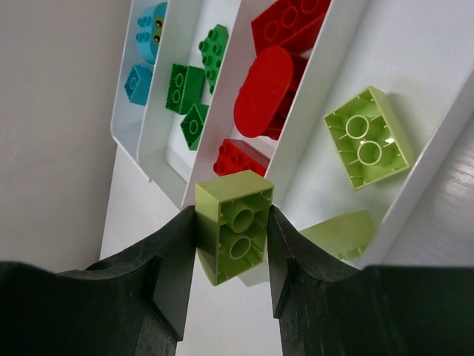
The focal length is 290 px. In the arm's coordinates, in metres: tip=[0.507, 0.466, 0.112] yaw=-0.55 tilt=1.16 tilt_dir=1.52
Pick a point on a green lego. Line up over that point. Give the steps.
Green lego: pixel (232, 202)
Where the gripper would land: (318, 209)
Gap right in the image: about 0.017 m, after correcting for the viewing angle (in raw pixels, the point is left of the landing spot)
Gap up in the image: about 0.007 m
Image right, in the arm's axes = (cos(yaw), sin(yaw)) = (cos(-0.55), sin(-0.55)) = (0.853, -0.523)
Image up, in the arm's axes = (-sin(yaw), cos(yaw)) = (0.523, 0.853)
Move = gap right * image right + gap up * image up = 0.017 * (0.853, -0.523) + 0.007 * (0.523, 0.853) = (0.018, -0.003) m
Goal = tip + move = (0.507, 0.466) + (0.018, -0.003) = (0.525, 0.463) m
Length of the move = sqrt(0.018^2 + (-0.003)^2) = 0.018 m
Already lined up (within 0.02 m)? 0.018 < 0.02, so yes
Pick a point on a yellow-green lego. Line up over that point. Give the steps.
Yellow-green lego: pixel (344, 235)
Where the gripper would land: (318, 209)
Gap right in the image: about 0.035 m
Gap up in the image: about -0.011 m
Image right, in the arm's axes = (cos(yaw), sin(yaw)) = (cos(-0.55), sin(-0.55)) = (0.853, -0.523)
Image up, in the arm's axes = (-sin(yaw), cos(yaw)) = (0.523, 0.853)
Move = gap right * image right + gap up * image up = 0.035 * (0.853, -0.523) + (-0.011) * (0.523, 0.853) = (0.024, -0.028) m
Goal = tip + move = (0.507, 0.466) + (0.024, -0.028) = (0.531, 0.438) m
Length of the move = sqrt(0.024^2 + (-0.028)^2) = 0.037 m
Already lined up (within 0.02 m)? 0.037 >= 0.02, so no
